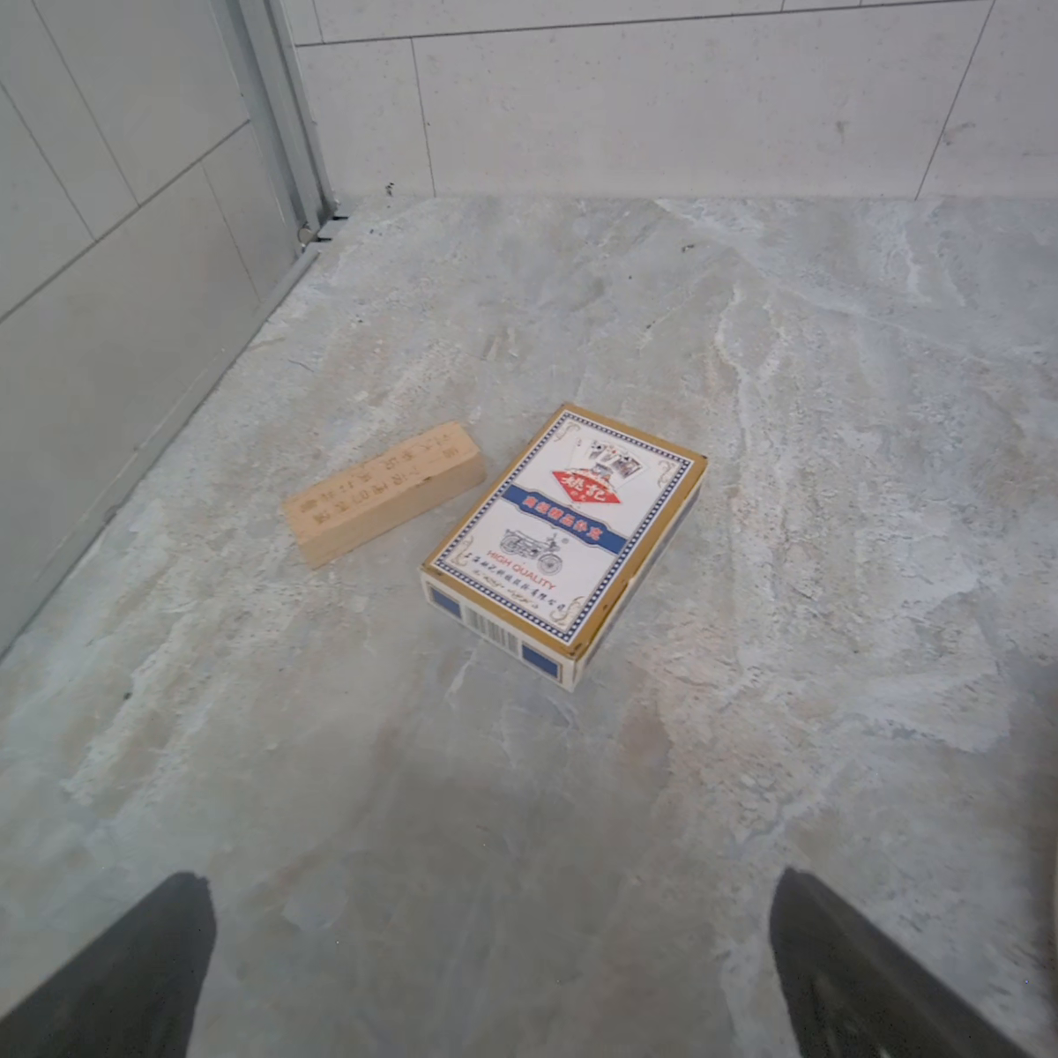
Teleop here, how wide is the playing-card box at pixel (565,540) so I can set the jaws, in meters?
0.056m
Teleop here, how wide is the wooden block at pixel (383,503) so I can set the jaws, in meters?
0.027m
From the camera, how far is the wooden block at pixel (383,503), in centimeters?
21.1cm
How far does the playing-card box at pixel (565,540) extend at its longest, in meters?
0.084m
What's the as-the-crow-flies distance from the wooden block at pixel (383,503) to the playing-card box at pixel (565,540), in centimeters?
6.8cm
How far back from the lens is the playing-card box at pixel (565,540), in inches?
7.3in
